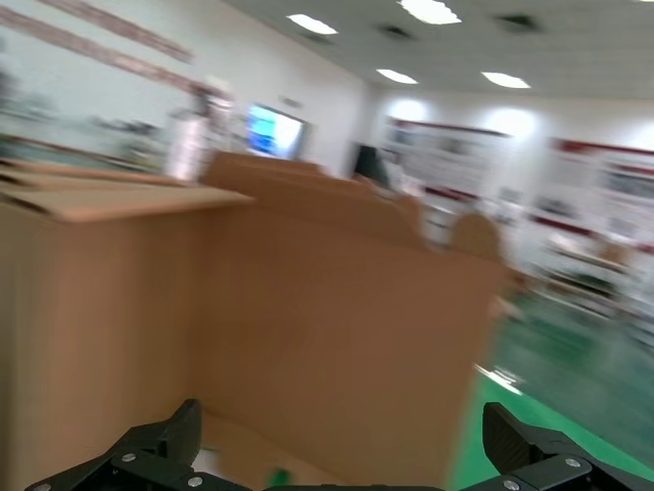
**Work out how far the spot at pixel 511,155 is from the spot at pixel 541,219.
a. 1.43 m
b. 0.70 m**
b. 0.70 m

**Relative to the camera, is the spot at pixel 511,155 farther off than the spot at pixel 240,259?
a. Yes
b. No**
a. Yes

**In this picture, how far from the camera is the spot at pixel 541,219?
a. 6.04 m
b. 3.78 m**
b. 3.78 m

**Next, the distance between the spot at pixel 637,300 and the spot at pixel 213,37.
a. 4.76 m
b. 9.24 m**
a. 4.76 m

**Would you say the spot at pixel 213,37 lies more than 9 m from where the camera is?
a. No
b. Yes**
a. No

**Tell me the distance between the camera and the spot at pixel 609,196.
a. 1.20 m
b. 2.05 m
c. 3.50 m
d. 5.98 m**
c. 3.50 m

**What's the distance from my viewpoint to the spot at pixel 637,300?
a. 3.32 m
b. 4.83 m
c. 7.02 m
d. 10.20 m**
a. 3.32 m

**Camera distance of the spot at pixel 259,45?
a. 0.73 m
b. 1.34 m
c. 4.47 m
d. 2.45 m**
c. 4.47 m

